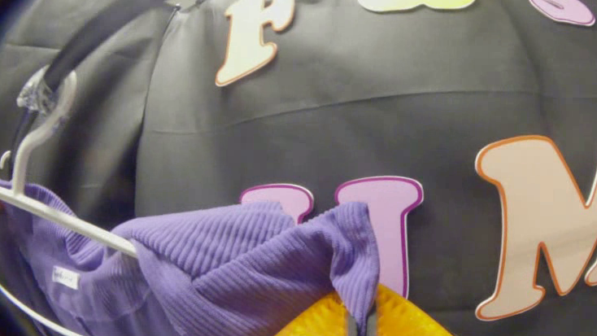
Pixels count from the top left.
Along the viewing direction, how far away is the point at (497, 28)?
=> 29.7 centimeters
Is the distance from the camera to the point at (298, 272) smaller than the distance from the camera to the point at (420, 106)? Reply YES or NO.
=> YES
What's the camera's distance to the point at (226, 166)?
=> 48.4 centimeters
